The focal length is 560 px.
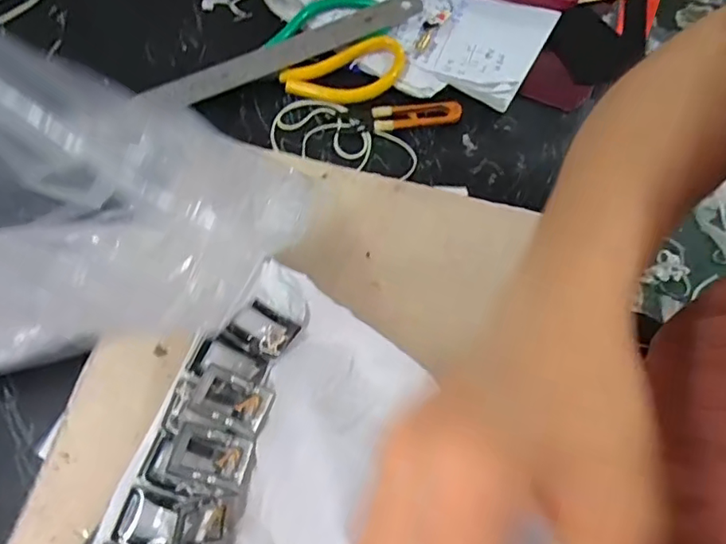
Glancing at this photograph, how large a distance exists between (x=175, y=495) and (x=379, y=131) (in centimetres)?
30.6

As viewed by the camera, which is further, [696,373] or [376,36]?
[376,36]

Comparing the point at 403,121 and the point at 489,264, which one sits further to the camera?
the point at 403,121

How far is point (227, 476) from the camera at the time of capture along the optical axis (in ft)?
1.020

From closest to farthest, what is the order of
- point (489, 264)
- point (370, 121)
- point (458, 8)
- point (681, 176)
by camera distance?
point (681, 176)
point (489, 264)
point (370, 121)
point (458, 8)

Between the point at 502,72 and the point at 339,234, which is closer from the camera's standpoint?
the point at 339,234

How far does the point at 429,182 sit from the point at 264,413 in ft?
0.726

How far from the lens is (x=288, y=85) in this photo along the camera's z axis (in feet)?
1.540

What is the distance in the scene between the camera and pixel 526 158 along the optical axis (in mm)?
453

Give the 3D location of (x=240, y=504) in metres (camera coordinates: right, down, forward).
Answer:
(-0.067, 0.128, 0.311)

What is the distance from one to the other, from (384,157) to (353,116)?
0.046 m

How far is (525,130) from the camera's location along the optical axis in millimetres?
470

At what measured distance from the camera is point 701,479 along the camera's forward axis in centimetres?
22.4

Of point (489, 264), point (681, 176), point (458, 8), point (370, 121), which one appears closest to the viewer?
point (681, 176)

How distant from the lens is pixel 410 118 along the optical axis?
18.34 inches

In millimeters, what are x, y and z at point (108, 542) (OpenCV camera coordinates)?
(-132, 140, 293)

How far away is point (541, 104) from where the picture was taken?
0.486 metres

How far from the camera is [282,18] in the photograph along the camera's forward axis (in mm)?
512

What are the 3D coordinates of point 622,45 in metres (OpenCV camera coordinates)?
(0.237, -0.207, 0.517)

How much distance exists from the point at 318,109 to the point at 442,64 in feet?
0.372

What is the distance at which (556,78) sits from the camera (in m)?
0.492

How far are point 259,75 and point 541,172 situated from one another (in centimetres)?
24.3

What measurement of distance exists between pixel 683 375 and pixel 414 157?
0.268 metres
